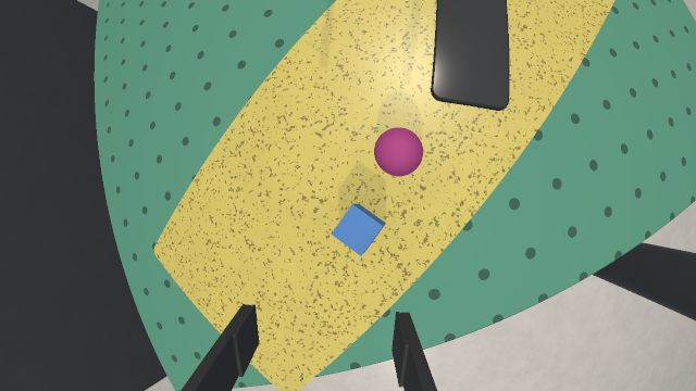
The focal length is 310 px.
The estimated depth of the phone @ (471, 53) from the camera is 24.2cm.
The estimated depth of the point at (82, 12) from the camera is 44.6cm.
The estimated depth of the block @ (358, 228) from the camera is 23.9cm.
